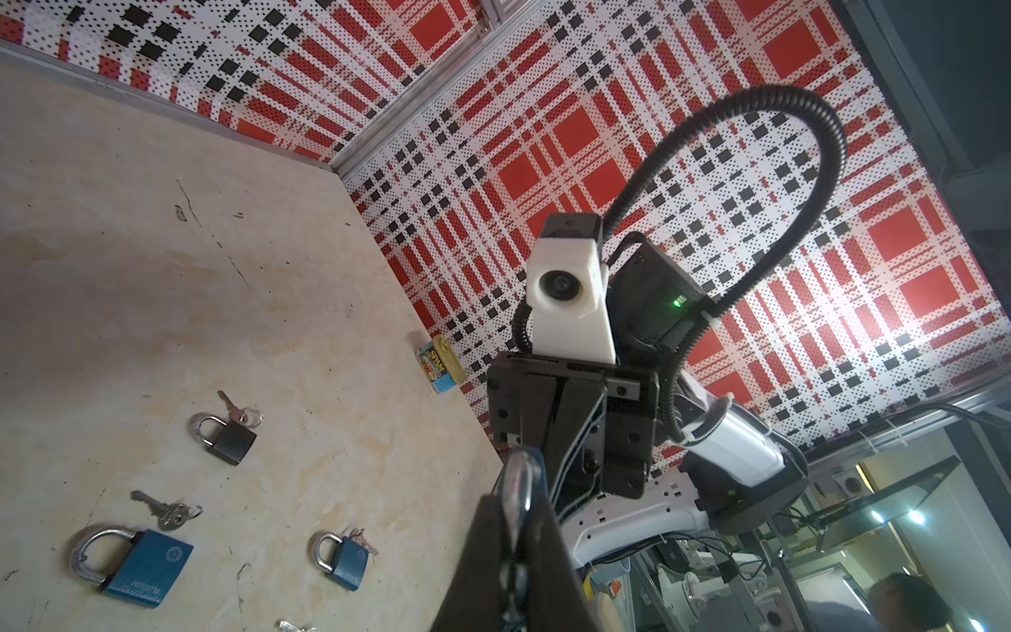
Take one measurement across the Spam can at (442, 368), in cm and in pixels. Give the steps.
Actual span ~ 9.3 cm
Edges: (429, 342), (452, 387)
Span in pixels = sqrt((452 - 429)**2 + (387 - 342)**2) = 51 px
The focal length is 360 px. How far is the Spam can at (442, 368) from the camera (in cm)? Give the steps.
Distance from the camera = focal length * actual span / span in pixels = 360 * 9.3 / 51 = 65.6 cm
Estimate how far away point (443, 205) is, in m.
0.806
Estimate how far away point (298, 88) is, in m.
0.616
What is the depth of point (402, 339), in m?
0.682
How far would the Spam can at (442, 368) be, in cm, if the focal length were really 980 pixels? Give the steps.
Distance from the camera = focal length * actual span / span in pixels = 980 * 9.3 / 51 = 178.7 cm
